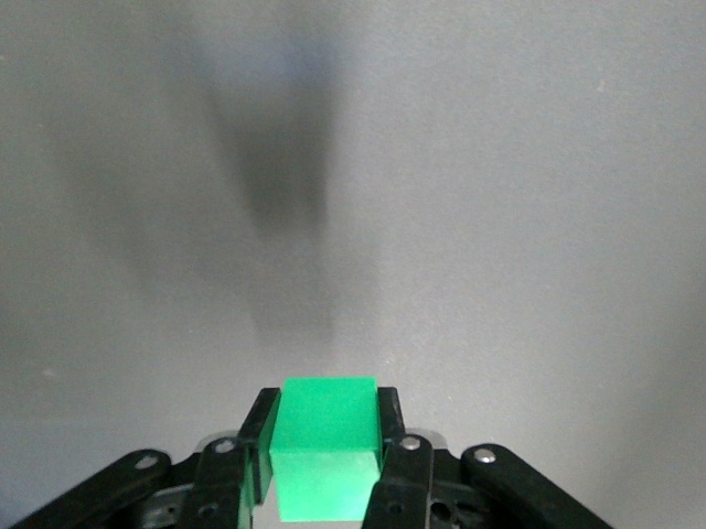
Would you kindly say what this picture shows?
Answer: The picture shows a black two-fingered gripper holding a green cube in front of a plain grey surface.
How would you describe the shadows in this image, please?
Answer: Soft and blurry
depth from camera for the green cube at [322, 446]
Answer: ~5.0 inches
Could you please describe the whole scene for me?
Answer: A black robotic gripper at the bottom of the view holds a bright green cube between its two fingers. Behind it is a plain grey surface with soft, blurry shadows across it. Nothing else is lying on the surface.
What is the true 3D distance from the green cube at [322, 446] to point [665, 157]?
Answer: ~8.0 inches
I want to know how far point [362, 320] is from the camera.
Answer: ~9.6 inches
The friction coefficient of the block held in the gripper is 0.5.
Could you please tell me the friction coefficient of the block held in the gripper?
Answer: The block's friction coefficient is 0.5.
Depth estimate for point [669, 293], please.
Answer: ~9.4 inches
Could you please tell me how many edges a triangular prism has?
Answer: A triangular prism has nine edges.
